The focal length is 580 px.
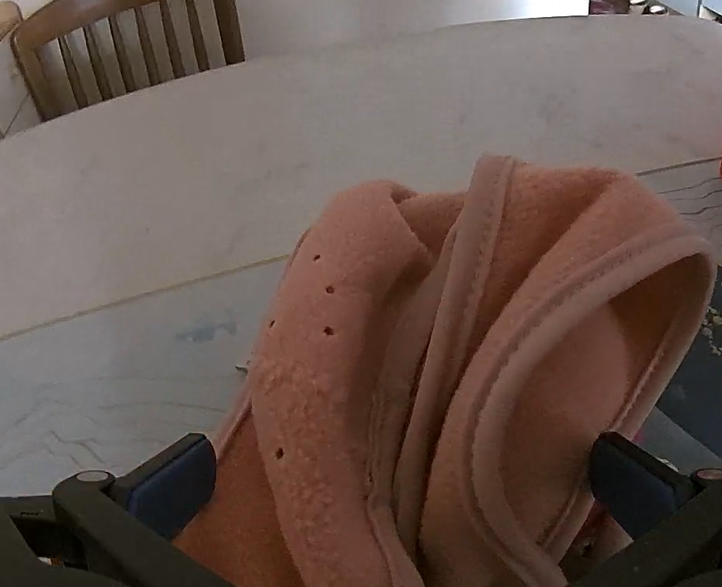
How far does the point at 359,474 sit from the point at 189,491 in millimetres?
37

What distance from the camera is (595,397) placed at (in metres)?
0.130

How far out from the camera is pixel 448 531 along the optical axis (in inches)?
4.47

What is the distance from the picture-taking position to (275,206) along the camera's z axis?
37.6cm

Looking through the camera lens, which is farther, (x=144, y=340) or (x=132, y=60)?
(x=132, y=60)

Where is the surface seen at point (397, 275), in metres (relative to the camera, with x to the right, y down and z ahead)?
(0.009, -0.004, 0.138)

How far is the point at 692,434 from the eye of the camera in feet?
0.736

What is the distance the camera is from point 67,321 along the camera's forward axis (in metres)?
0.326

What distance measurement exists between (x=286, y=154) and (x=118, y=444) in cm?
24.3

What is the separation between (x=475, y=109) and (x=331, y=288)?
34.5 centimetres

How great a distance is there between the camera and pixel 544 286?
0.113 meters

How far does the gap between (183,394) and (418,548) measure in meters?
0.188

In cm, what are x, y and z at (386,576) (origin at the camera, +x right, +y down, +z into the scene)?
(0.4, 5.8, 10.9)

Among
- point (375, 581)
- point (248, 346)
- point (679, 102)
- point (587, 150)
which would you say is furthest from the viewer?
point (679, 102)

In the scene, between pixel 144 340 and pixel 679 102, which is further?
pixel 679 102

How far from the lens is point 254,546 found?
0.404ft

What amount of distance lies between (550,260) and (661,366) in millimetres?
51

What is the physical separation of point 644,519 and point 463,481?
3.8 centimetres

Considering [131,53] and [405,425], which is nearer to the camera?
[405,425]

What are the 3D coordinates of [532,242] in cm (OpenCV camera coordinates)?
(3.9, -1.2, 12.7)

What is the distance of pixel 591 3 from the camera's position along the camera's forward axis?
257.4cm

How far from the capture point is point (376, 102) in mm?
458

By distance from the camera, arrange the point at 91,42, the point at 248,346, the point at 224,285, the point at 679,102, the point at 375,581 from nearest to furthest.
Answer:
1. the point at 375,581
2. the point at 248,346
3. the point at 224,285
4. the point at 679,102
5. the point at 91,42
